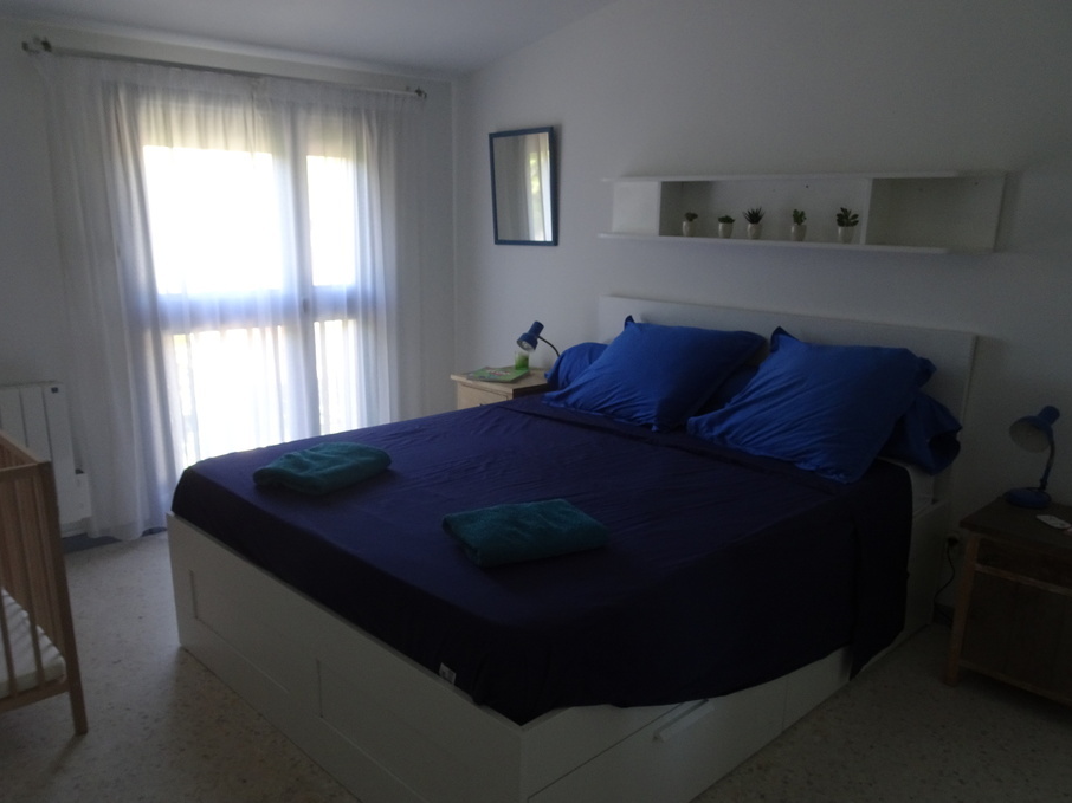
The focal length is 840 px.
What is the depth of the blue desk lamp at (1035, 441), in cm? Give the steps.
Endpoints: (1044, 406), (1033, 509)
Real span ≈ 32.2 cm
Span in the image = √((1044 - 1033)² + (509 - 406)²) = 104 px
Depth = focal length · real span / span in the image = 840 · 32.2 / 104 = 260.1 cm
